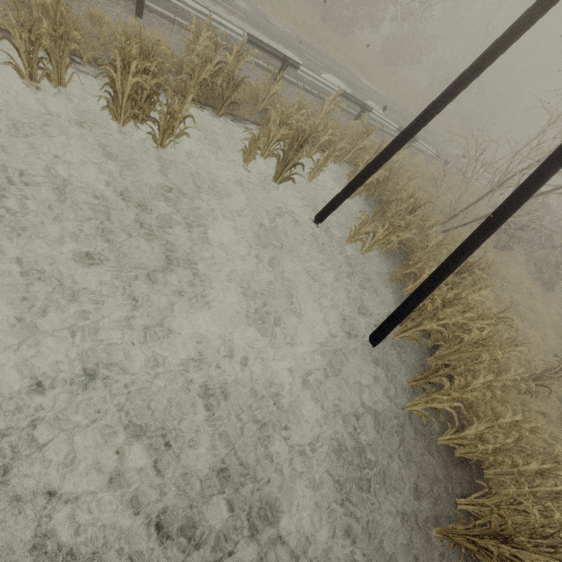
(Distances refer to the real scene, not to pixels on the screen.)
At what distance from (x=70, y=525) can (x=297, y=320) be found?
4390 millimetres

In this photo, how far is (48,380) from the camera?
139 inches

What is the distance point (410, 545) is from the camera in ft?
15.6

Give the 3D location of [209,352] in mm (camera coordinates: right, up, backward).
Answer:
(-1209, -1209, -4746)

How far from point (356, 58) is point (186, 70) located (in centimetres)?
2064

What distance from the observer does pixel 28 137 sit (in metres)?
5.07

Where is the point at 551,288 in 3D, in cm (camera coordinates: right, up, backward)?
(1614, -45, -1680)

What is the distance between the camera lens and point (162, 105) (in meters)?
5.67

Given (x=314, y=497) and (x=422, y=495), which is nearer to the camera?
(x=314, y=497)

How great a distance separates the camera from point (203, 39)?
7.29 m

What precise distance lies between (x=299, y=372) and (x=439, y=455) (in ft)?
12.4

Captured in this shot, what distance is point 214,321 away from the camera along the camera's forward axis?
509 cm

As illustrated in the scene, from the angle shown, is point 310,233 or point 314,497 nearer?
point 314,497

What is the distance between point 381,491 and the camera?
16.4ft

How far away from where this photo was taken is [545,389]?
10.0 meters

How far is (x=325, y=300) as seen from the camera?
686 centimetres

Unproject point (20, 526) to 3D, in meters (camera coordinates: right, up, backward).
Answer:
(-2.63, -2.48, -2.84)

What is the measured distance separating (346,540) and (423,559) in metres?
1.65

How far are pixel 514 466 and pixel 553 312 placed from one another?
44.7 feet

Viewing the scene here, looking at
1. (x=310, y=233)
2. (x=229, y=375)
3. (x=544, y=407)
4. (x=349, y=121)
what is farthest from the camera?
(x=349, y=121)

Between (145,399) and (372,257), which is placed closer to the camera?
(145,399)

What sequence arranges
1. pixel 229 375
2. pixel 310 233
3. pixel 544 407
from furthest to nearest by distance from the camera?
1. pixel 544 407
2. pixel 310 233
3. pixel 229 375
